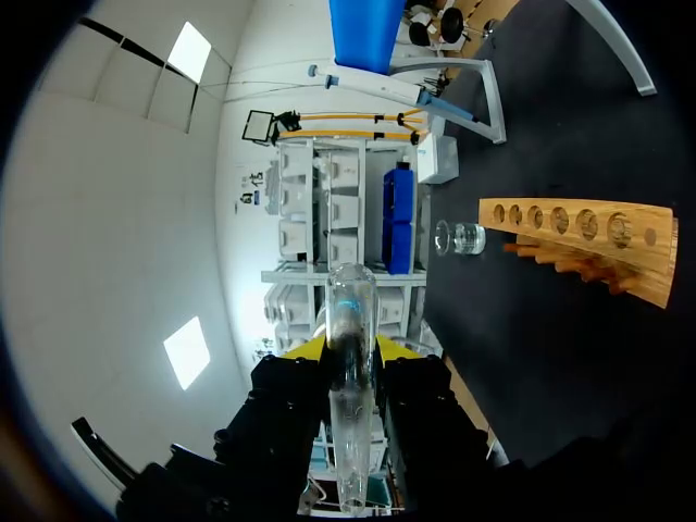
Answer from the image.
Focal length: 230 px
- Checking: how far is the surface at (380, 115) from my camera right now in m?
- 1.69 m
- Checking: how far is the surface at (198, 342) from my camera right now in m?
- 1.91 m
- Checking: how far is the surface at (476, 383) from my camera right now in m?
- 0.35 m
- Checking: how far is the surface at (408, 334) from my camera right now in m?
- 2.30 m
